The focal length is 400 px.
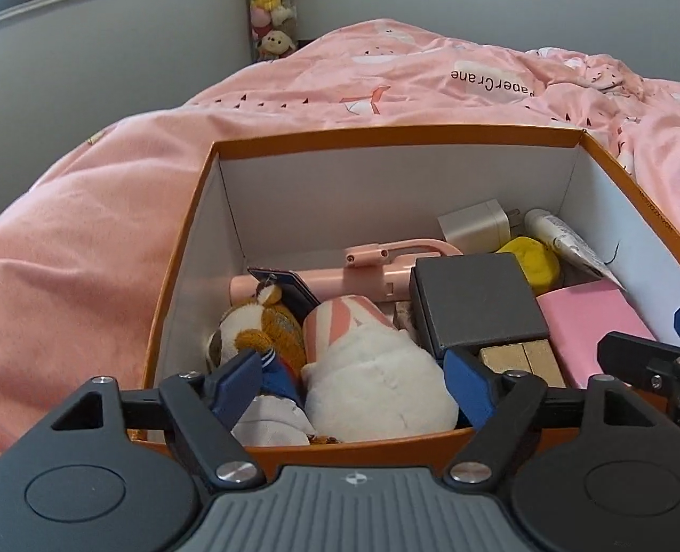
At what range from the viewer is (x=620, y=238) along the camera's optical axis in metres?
0.237

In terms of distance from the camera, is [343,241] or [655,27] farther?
[655,27]

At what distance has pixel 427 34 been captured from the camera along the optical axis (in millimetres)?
1141

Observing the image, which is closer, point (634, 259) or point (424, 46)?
point (634, 259)

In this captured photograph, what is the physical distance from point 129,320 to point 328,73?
70.6 cm

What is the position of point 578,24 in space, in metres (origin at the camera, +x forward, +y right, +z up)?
(1.450, 1.226, 1.292)

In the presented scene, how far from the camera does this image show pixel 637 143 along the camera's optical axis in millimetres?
389

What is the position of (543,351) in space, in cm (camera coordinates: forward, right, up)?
(19.7, 11.2, -4.3)

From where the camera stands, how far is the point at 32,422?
0.119m

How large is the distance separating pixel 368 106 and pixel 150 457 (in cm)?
58.1

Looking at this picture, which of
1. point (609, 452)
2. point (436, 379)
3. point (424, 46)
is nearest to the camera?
point (609, 452)

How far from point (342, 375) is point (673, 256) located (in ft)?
0.707

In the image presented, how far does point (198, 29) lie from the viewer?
158.3cm

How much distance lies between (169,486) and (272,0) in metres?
2.355

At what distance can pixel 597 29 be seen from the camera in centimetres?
142.2

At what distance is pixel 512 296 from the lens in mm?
224

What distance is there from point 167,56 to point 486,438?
191.7 cm

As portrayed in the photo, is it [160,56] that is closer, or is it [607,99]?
[607,99]

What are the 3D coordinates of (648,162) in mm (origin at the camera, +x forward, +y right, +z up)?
(356, 373, 134)

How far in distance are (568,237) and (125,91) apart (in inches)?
65.28

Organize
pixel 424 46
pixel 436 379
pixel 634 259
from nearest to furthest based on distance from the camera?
pixel 436 379 → pixel 634 259 → pixel 424 46

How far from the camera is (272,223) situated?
31.1 centimetres

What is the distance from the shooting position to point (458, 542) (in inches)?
1.74
